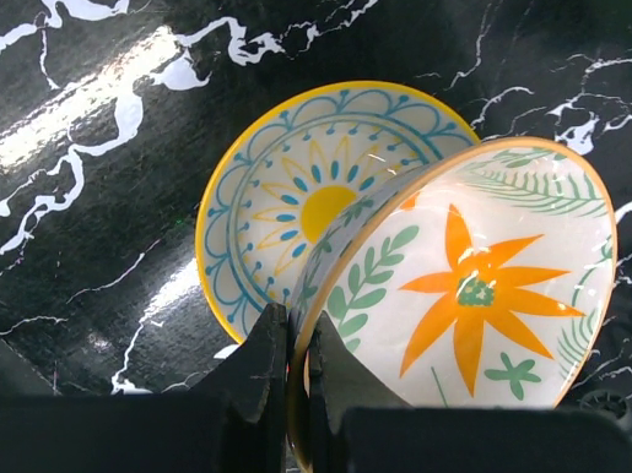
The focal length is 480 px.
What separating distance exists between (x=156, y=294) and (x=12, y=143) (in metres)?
0.09

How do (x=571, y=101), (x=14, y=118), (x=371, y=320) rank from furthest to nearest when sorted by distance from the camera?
(x=571, y=101), (x=14, y=118), (x=371, y=320)

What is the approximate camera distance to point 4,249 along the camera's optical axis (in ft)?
0.69

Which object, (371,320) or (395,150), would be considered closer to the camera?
(371,320)

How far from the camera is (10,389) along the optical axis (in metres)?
0.23

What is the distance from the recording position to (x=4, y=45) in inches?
7.47

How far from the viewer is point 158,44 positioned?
201 mm

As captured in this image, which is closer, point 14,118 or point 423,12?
point 14,118

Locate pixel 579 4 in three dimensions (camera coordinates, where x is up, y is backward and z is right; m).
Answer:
(0.111, -0.234, 0.126)

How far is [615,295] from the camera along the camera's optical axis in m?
0.29

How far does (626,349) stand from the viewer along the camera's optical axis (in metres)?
0.31

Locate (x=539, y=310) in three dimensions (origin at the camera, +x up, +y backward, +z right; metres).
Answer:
(-0.027, -0.173, 0.081)

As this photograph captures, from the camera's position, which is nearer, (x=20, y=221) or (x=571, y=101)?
(x=20, y=221)

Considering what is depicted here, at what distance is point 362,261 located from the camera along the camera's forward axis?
161 millimetres

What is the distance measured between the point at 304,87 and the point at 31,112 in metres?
0.12

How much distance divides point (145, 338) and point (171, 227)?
6.0 cm

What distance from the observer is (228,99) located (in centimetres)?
21.3

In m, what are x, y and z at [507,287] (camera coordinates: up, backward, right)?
(-0.019, -0.176, 0.071)

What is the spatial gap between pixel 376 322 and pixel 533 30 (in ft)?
0.54

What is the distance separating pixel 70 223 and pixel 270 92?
4.25 inches

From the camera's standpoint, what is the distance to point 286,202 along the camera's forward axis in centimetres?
22.0

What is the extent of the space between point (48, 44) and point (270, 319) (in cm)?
15.1

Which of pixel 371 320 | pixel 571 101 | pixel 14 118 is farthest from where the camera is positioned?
pixel 571 101
